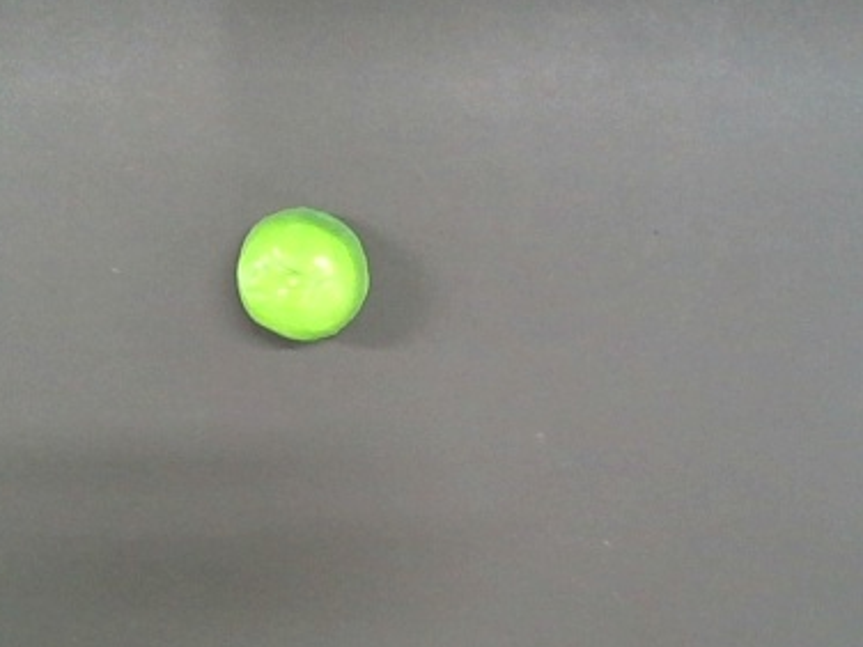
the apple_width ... 3.1 inches
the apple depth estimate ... 19.6 inches
